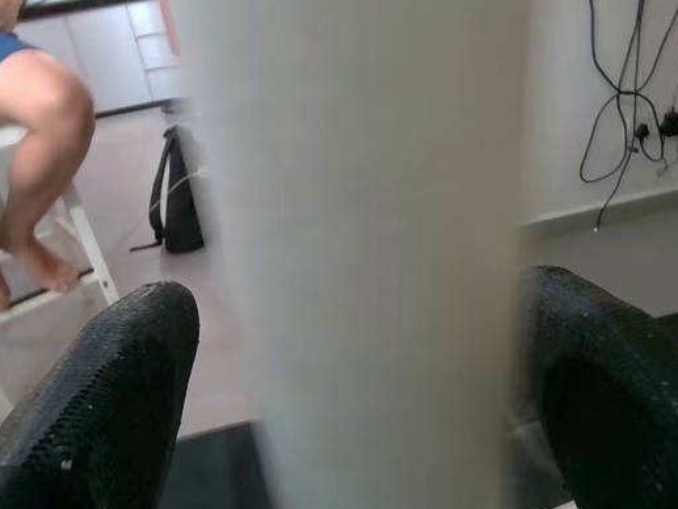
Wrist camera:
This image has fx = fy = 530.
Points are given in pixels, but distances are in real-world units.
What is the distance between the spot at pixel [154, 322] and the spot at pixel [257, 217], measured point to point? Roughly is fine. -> 1 inch
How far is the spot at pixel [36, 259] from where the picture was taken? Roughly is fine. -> 43 inches
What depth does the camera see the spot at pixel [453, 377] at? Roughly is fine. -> 3 inches
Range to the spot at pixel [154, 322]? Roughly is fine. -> 3 inches
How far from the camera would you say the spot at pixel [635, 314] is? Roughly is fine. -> 3 inches
